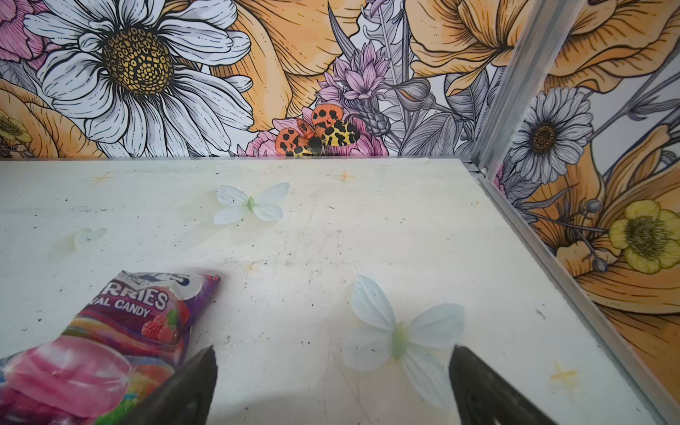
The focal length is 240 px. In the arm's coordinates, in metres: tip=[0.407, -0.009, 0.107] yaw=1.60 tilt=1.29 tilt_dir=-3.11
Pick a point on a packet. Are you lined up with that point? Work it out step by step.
Packet: pixel (83, 378)
Where the gripper would land if it went straight down: (332, 420)
Error right in the picture ≈ -0.130 m
Error up in the picture ≈ 0.007 m
Picture right, in the arm's axes = (cos(yaw), sin(yaw)) = (cos(1.60), sin(1.60)) = (-0.029, 1.000)
Picture up, in the arm's axes = (-sin(yaw), cos(yaw)) = (-1.000, -0.029)
Move = error right · picture right + error up · picture up = -0.130 · (-0.029, 1.000) + 0.007 · (-1.000, -0.029) = (-0.003, -0.130) m
Target = tip + move = (0.407, -0.009) + (-0.003, -0.130) = (0.404, -0.139) m
Length of the move = √((-0.003)² + (-0.130)²) = 0.130 m
Lined up (within 0.02 m)? 0.130 ≥ 0.02, so no
